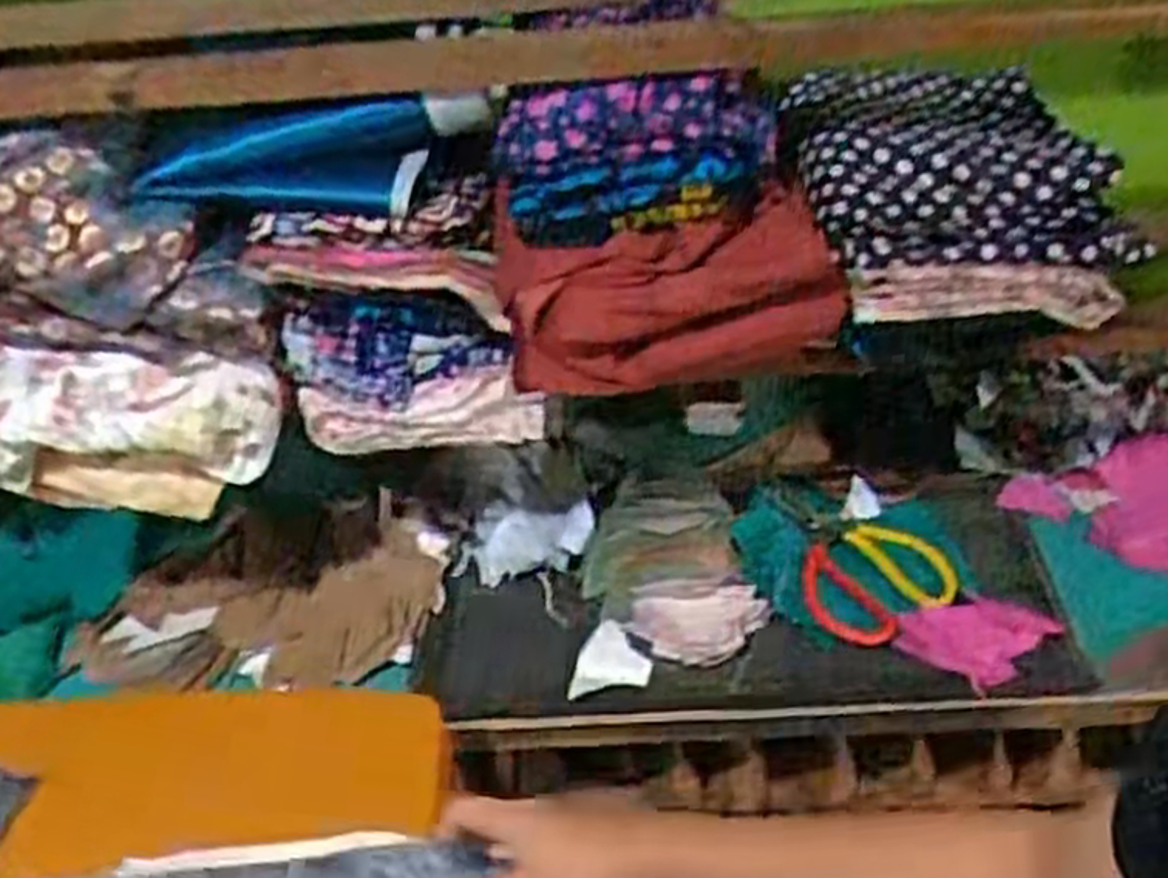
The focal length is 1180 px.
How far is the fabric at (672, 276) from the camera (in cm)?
79.7
